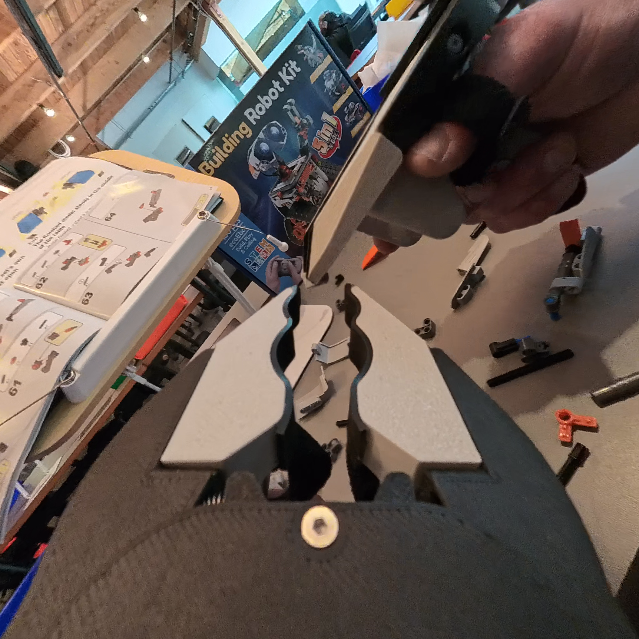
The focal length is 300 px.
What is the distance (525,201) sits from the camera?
15.5cm

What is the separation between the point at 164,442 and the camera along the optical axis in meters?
0.07

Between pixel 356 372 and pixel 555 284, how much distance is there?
16.3 centimetres

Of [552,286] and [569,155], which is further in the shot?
[552,286]

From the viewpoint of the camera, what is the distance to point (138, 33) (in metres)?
5.03

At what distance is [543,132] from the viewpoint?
0.14m

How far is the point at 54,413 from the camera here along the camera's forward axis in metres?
0.24

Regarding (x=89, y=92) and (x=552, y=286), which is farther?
(x=89, y=92)

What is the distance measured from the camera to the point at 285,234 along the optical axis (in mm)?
459

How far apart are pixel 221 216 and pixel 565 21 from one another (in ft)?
1.01

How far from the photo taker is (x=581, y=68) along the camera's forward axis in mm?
116

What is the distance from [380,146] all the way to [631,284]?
0.17 m

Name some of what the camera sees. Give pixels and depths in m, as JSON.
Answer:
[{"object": "open instruction booklet", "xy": [63, 272], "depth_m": 0.289}, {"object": "kit box", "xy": [294, 137], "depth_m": 0.429}, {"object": "orange bracket", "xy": [573, 424], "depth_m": 0.146}]

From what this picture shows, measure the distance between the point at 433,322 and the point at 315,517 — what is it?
21.8cm

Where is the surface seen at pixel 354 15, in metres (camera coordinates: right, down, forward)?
(0.374, -3.237, 3.175)

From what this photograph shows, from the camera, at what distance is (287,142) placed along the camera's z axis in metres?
0.43

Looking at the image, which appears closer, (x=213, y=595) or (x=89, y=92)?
(x=213, y=595)

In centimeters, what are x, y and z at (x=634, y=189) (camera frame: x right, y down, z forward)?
(21.1, -8.7, 19.8)
